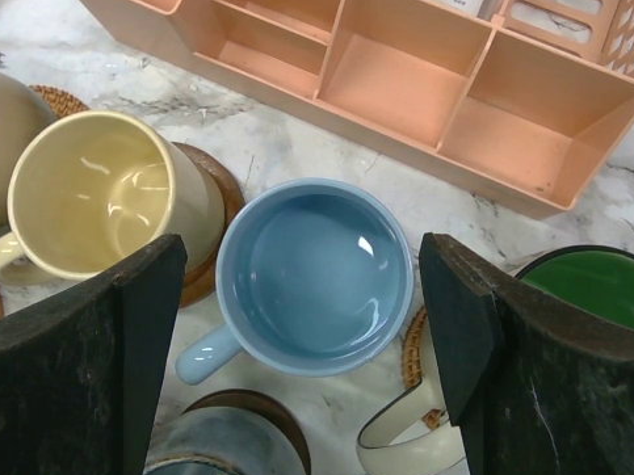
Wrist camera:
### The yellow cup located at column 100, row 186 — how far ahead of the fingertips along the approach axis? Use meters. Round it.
0.11 m

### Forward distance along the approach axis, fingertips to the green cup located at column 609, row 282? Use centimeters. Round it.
3 cm

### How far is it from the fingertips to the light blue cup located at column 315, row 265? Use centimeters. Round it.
17 cm

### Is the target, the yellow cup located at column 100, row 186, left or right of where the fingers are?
left

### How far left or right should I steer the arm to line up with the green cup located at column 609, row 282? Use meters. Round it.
right: 0.14 m

